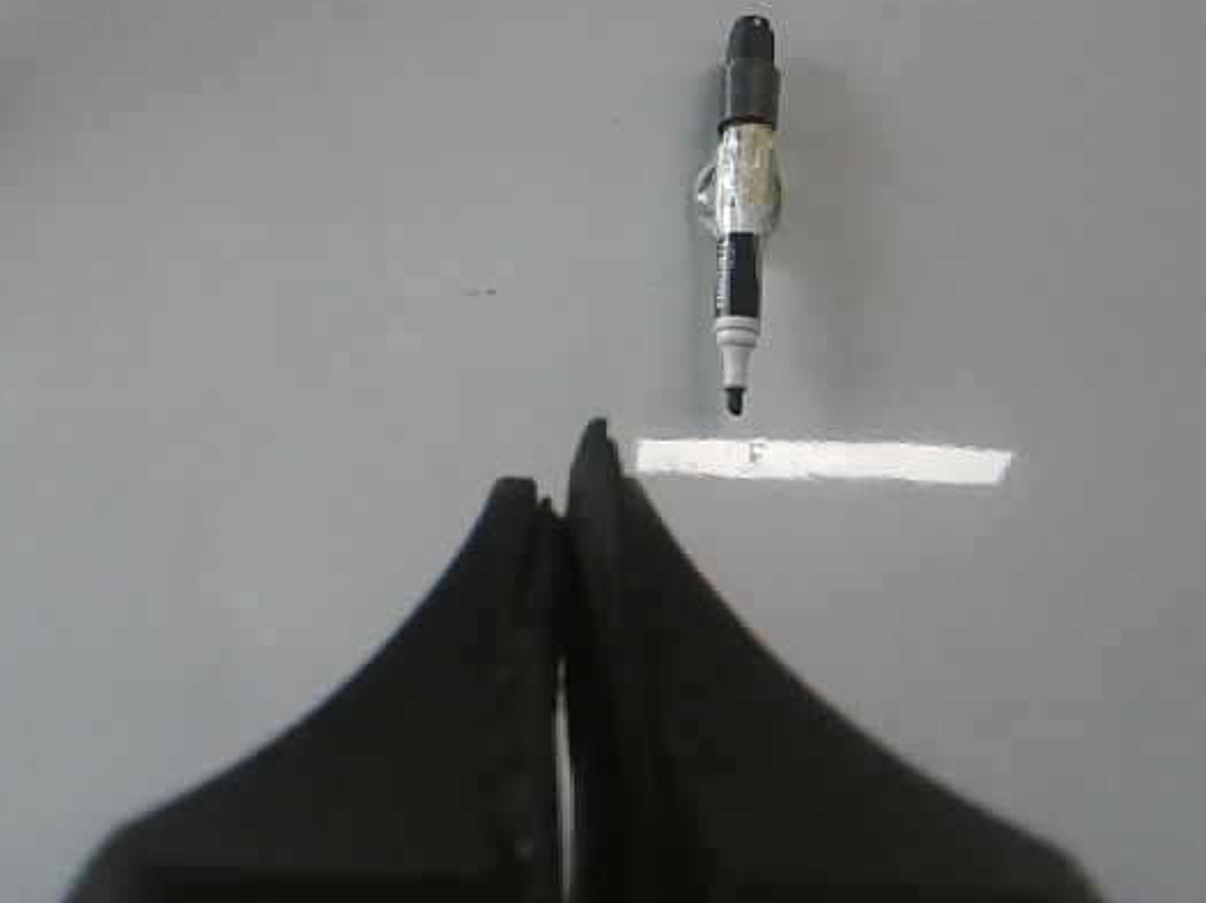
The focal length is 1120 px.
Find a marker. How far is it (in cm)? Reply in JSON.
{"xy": [740, 180], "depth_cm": 36.9}
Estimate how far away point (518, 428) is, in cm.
37.3
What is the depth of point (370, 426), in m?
0.373
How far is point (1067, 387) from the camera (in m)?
0.378
